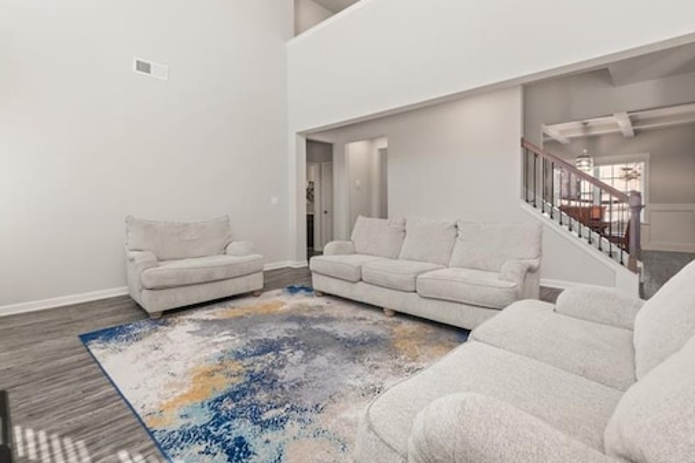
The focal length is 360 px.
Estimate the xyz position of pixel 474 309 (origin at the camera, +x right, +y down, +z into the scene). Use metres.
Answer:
(0.99, 0.61, 2.85)

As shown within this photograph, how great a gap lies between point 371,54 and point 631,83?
400 centimetres

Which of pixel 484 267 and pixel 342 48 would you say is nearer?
pixel 484 267

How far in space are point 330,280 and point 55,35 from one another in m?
3.90

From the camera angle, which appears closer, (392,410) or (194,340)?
(392,410)

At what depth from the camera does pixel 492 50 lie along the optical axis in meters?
3.41

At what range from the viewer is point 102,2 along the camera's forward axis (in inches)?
155

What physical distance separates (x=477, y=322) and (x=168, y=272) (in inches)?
109

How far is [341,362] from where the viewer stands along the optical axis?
244 cm

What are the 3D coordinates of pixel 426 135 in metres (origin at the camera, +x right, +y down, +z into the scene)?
(1.27, -1.56, 5.73)

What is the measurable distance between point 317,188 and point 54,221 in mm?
5033

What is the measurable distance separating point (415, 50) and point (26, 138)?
164 inches

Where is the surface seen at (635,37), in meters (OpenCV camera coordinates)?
(2.17, -1.47, 2.68)

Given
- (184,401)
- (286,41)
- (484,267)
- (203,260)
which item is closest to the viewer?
(184,401)

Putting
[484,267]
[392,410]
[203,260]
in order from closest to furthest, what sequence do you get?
[392,410]
[484,267]
[203,260]

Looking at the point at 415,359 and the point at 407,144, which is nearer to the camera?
the point at 415,359

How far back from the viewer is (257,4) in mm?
5375

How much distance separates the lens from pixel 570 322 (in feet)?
5.82

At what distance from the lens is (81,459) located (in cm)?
157

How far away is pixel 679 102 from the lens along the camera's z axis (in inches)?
193

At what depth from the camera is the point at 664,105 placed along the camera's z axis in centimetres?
511

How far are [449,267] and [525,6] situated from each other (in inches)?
97.1

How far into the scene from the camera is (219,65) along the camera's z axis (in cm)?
496
